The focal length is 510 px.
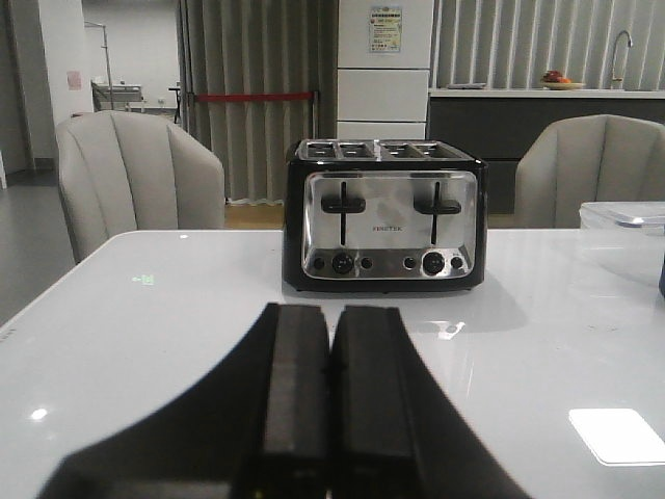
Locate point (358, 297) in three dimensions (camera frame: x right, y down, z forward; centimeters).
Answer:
(3.3, 9.1, 65.3)

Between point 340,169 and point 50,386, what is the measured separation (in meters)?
0.37

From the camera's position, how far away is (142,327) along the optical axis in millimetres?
573

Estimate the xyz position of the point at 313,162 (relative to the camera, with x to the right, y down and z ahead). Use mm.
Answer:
(-24, -78, 618)

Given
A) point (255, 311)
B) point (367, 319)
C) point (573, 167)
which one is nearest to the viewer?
point (367, 319)

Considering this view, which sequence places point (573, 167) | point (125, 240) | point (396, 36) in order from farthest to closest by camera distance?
1. point (396, 36)
2. point (573, 167)
3. point (125, 240)

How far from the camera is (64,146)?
4.494ft

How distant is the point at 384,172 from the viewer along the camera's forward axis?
2.014 ft

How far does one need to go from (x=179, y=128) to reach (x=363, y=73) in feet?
6.21

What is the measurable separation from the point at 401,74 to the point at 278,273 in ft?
9.13

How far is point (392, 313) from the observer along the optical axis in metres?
0.12

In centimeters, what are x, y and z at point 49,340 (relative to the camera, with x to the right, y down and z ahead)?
(-30.1, 12.1, 54.5)

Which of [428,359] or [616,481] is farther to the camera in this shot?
[428,359]

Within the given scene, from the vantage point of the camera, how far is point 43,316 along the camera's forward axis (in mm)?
599

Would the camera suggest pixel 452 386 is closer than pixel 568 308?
Yes

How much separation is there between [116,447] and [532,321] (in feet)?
1.96

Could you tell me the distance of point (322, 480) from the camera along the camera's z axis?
0.07 meters

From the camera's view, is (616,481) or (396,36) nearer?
(616,481)

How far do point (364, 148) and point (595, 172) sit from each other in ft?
4.01

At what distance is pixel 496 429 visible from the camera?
412 millimetres

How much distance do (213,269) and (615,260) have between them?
0.59 m

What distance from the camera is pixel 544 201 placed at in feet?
5.48

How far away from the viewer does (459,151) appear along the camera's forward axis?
0.71 meters
